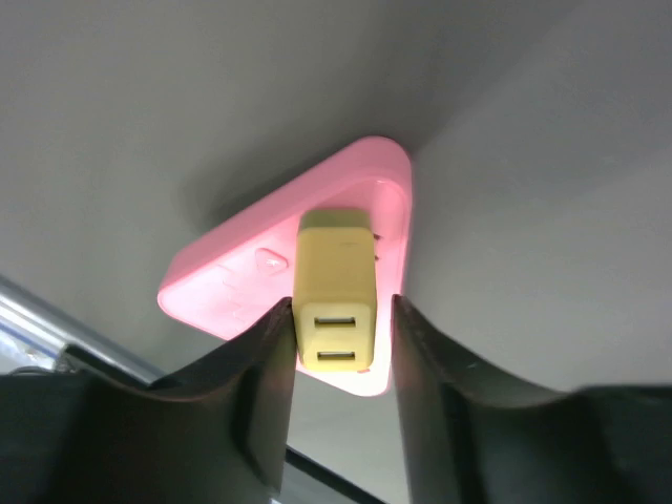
<question>Give three numbers, x, y, z, in centimetres: the position of the pink triangular socket strip relative to the camera, with axes x right, y down, z forward.</question>
<answer>(-4.9, 1.1, 17.3)</answer>
